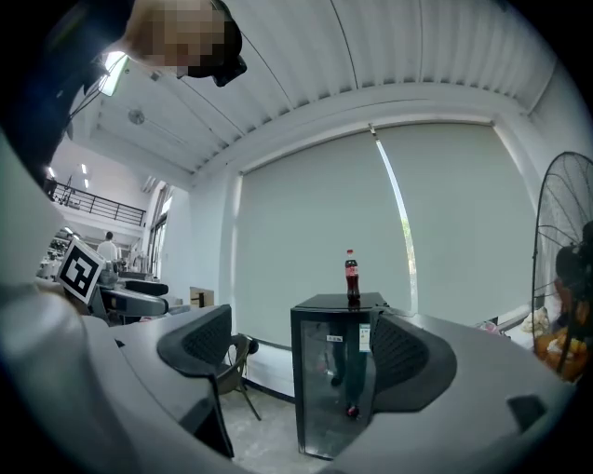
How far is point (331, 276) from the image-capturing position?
1.042 meters

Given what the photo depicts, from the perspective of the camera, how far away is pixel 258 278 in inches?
52.64

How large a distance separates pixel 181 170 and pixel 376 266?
3085 millimetres

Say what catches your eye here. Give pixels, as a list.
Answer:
- fridge (335,375)

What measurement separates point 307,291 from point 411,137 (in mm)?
1700

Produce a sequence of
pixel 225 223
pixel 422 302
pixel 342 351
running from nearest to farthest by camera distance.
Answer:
pixel 342 351 < pixel 422 302 < pixel 225 223

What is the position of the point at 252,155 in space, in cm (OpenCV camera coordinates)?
(-53.7, -99.9, 155.6)

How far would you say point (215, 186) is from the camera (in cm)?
171.0

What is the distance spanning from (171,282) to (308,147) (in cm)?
296.0

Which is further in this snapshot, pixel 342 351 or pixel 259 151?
pixel 259 151

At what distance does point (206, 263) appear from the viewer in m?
1.466

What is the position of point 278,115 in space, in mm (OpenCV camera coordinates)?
(-201, -1378, 1297)

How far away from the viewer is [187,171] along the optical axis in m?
2.017

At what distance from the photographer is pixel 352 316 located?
0.405 meters

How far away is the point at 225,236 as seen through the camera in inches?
58.28

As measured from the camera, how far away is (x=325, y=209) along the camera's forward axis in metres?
1.169

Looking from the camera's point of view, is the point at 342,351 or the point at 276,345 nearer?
the point at 342,351

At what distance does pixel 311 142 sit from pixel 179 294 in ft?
9.077
